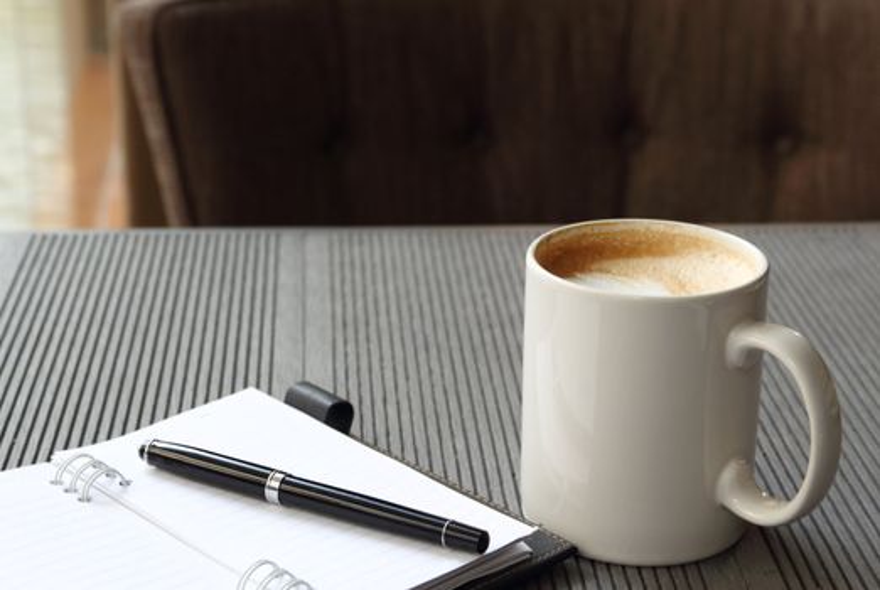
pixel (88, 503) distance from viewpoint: 70 cm
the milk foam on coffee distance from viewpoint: 74 cm
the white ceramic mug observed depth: 68 cm
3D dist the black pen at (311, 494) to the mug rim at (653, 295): 13 cm
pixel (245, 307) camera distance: 93 cm
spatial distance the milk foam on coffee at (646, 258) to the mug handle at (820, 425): 11 cm
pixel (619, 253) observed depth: 74 cm
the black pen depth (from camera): 69 cm
